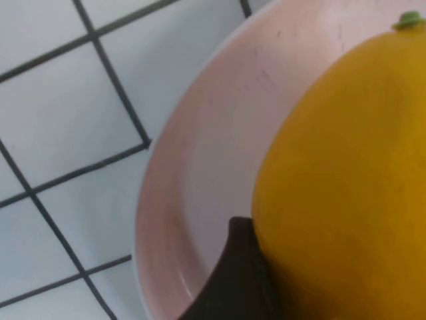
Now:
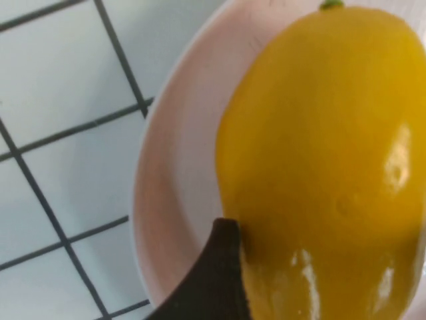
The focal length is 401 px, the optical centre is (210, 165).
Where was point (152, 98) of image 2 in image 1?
[158, 137]
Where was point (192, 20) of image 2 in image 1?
[194, 56]
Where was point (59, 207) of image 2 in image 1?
[75, 242]
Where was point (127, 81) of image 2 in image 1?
[131, 121]
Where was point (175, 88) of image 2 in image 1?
[171, 135]
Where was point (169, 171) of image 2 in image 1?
[176, 211]
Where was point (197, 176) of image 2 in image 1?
[207, 214]
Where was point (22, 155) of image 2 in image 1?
[37, 194]
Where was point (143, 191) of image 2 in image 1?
[147, 236]
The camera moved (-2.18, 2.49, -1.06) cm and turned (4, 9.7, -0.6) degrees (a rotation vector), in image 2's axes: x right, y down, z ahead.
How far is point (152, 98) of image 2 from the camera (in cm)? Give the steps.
Match in image 1: (158, 137)
Lens distortion: small
Without the rotation = (158, 137) rotated by (-4, -9.7, 0.6) degrees = (87, 164)
Shift in y = 164 - 98 = 66 px
Pixels from centre = 164 - 165 = -1 px
Depth = (focal length * move down - pixels from centre * move ahead) / shift = (401 * 2.49 - (-1) * (-1.06)) / 66 = (998.49 - 1.06) / 66 = 997.43 / 66 = 15.1 cm
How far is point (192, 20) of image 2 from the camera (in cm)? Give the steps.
Match in image 1: (194, 56)
Lens distortion: small
Without the rotation = (194, 56) rotated by (-4, -9.7, 0.6) degrees = (127, 83)
Shift in x = 127 - 192 = -65 px
Pixels from centre = 127 - 210 = -83 px
Depth = (focal length * move right - pixels from centre * move ahead) / shift = (401 * (-2.18) - (-83) * (-1.06)) / (-65) = (-874.18 - 87.98) / (-65) = -962.16 / (-65) = 14.8 cm
